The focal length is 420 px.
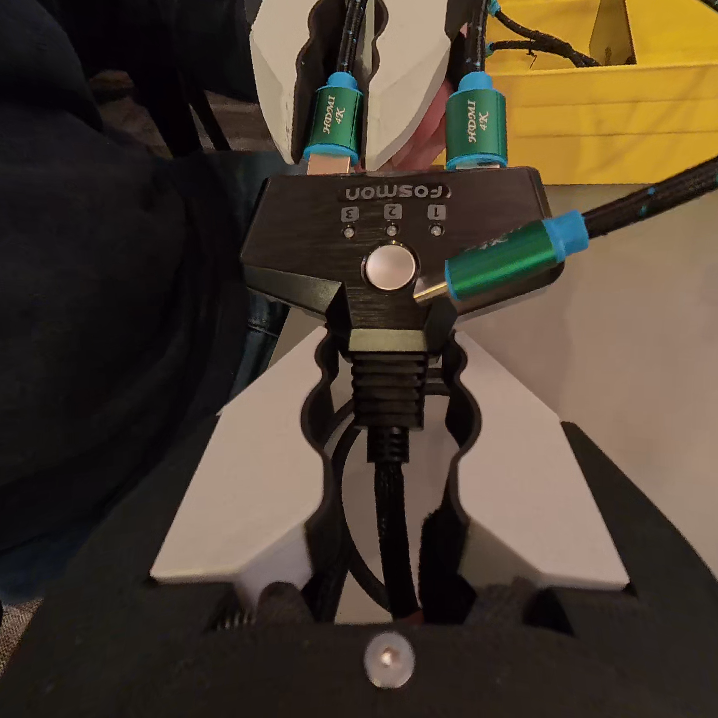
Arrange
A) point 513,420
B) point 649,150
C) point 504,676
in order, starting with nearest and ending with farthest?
point 504,676 < point 513,420 < point 649,150

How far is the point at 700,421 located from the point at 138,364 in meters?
0.37

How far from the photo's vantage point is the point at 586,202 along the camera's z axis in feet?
1.14

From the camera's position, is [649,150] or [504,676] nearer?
[504,676]

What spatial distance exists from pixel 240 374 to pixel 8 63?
0.23 m

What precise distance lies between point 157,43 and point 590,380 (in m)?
0.42

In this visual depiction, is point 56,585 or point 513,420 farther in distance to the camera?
point 513,420

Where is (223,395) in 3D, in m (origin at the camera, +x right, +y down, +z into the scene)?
(-0.109, 0.032, 0.350)

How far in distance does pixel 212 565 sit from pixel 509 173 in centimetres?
12.6

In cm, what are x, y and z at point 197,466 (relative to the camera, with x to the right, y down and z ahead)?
(-3.1, 2.1, 8.2)

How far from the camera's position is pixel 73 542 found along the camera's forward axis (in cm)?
30.9

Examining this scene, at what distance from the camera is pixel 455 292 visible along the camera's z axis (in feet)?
0.34

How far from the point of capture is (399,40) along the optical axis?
5.93 inches

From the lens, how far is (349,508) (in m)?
0.27

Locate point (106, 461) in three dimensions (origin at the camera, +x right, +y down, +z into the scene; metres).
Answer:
(-0.167, 0.071, 0.291)

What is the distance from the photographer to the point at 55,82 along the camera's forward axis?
27.5 cm

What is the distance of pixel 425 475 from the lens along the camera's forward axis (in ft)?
0.88

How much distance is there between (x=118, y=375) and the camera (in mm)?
284

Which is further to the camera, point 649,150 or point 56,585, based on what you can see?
point 649,150

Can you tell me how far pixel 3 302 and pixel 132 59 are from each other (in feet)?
0.93

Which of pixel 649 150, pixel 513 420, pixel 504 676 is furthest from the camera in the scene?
pixel 649 150

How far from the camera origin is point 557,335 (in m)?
0.30
